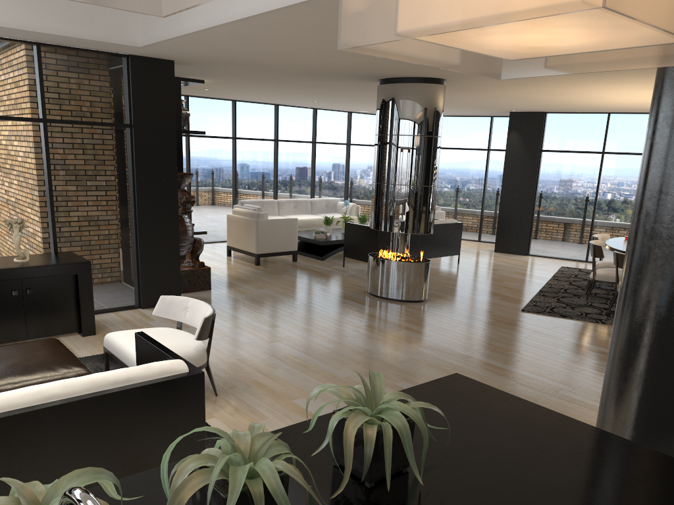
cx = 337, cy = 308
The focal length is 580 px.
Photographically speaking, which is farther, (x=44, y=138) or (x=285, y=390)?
(x=44, y=138)

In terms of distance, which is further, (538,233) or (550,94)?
(538,233)

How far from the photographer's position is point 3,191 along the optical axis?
5.65 m

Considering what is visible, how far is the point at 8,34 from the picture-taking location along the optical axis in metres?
5.16

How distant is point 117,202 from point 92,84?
1208 mm

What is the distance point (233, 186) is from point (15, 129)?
20.2ft

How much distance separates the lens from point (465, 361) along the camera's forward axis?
5452 mm

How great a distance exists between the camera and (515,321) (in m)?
6.85

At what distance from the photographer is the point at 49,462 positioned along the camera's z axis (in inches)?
99.7

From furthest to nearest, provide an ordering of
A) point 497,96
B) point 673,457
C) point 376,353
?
point 497,96, point 376,353, point 673,457

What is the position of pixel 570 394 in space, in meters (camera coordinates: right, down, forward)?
(1.92, 0.71, 4.78)

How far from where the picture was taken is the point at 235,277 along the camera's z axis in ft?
28.2

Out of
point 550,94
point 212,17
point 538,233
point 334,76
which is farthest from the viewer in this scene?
point 538,233

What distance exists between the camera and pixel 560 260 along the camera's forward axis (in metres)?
11.2

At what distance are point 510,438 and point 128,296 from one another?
5.81m

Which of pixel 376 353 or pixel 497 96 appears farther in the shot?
pixel 497 96

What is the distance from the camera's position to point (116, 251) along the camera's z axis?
21.2 feet

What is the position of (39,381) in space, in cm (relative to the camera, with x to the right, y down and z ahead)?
(-181, 45, 353)

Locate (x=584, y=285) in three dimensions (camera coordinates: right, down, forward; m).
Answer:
(3.81, -0.35, 8.93)

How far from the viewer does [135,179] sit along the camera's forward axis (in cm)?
634

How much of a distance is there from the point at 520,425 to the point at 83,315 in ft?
16.1

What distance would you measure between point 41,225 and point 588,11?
20.0 feet

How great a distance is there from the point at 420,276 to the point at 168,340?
3959mm
